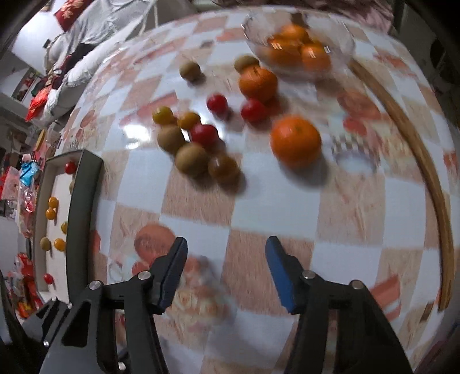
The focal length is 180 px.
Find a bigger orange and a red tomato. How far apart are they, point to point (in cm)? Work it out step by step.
Bigger orange: at (294, 138), depth ~ 10.6 cm
Red tomato: at (205, 135), depth ~ 13.8 cm
Gap across the image ~ 6.3 cm
Depth gap = 13.8 - 10.6 = 3.2 cm
Total distance = sqrt(gap across the image**2 + depth gap**2) = sqrt(6.3**2 + 3.2**2) = 7.1 cm
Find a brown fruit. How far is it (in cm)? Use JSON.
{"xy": [170, 138], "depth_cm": 14.3}
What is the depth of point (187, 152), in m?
0.133
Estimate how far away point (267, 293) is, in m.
0.118
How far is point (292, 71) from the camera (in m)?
0.132
